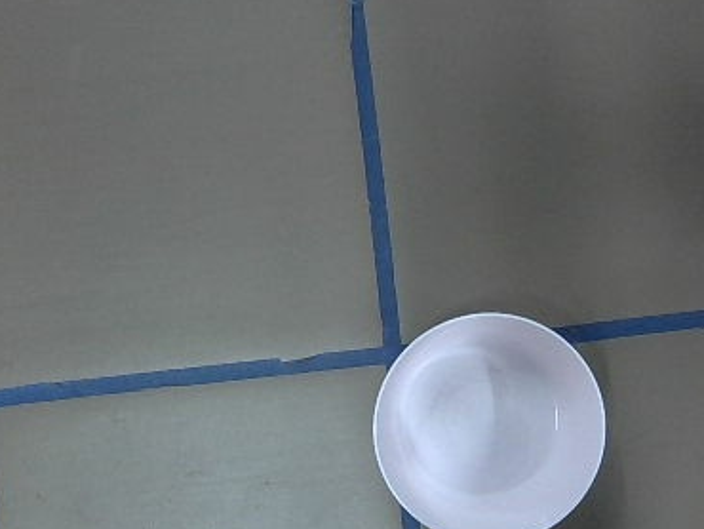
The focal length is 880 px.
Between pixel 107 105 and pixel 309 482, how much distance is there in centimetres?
24.1

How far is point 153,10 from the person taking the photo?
51.1 centimetres

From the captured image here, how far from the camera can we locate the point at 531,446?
483mm

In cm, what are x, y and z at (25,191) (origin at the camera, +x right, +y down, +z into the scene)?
(-18.4, -4.1, 51.0)

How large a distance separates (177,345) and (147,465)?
2.78 inches

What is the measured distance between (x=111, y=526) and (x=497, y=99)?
0.325 m

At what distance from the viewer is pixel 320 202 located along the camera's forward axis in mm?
501

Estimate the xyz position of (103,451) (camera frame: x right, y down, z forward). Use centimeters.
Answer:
(-14.1, 10.7, 50.0)

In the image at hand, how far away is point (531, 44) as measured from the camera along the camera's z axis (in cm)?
49.8

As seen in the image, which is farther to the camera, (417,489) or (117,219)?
(117,219)

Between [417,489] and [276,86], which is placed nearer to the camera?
[417,489]

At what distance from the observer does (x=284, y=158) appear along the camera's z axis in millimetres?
503

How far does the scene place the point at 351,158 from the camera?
501mm

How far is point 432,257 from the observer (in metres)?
0.496

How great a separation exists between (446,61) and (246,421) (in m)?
0.231

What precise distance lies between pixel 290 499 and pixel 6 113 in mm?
270

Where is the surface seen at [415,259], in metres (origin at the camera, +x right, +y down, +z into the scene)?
(0.036, -0.003, 0.496)

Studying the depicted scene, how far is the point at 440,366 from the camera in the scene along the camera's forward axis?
488 mm

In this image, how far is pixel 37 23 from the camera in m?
0.514

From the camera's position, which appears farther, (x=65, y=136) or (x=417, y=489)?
(x=65, y=136)

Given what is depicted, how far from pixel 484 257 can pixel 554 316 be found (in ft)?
0.170
